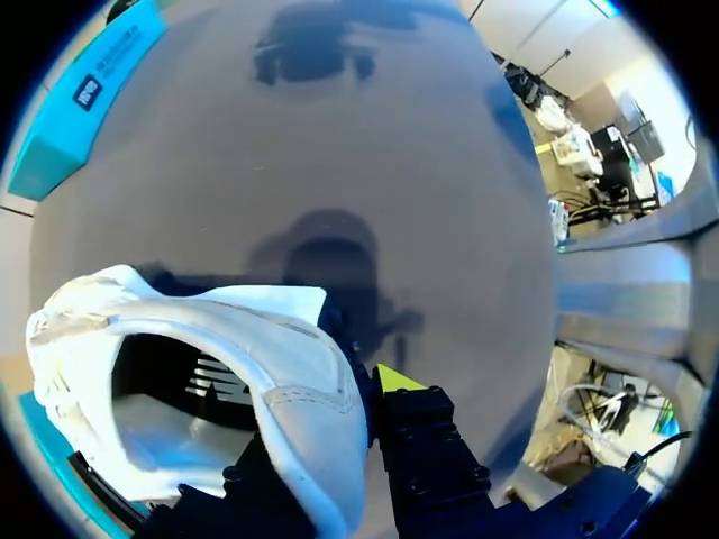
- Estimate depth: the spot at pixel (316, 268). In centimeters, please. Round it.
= 18
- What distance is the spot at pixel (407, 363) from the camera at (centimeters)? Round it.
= 18
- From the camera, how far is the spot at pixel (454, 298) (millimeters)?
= 191
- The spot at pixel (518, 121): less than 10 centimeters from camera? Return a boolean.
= False
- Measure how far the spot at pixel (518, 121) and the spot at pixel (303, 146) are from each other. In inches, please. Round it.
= 11
